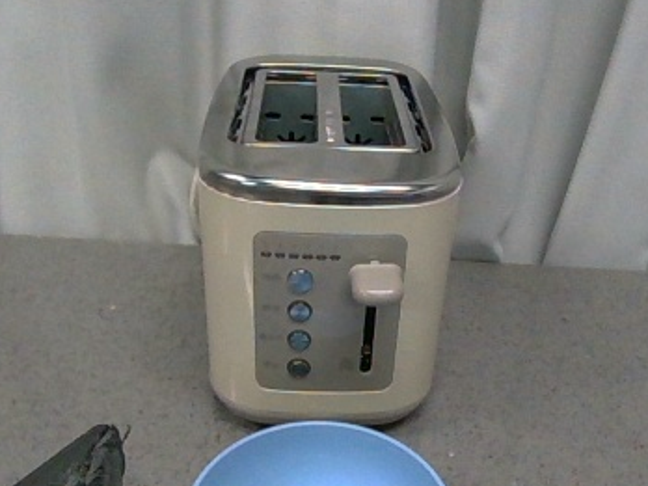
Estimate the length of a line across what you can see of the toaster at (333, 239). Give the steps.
True size ≈ 14.3 cm
Opposite edges: (201, 237), (452, 242)
Size in pixels = √((452 - 201)² + (242 - 237)²) = 251 px
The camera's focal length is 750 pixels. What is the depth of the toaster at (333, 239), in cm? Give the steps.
Depth = focal length · true size / size in pixels = 750 · 14.3 / 251 = 42.7 cm
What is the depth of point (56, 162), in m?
0.67
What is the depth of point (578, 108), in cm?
63.2
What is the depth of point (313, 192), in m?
0.39
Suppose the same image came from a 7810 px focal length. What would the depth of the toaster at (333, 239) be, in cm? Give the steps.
Depth = focal length · true size / size in pixels = 7810 · 14.3 / 251 = 445.0 cm
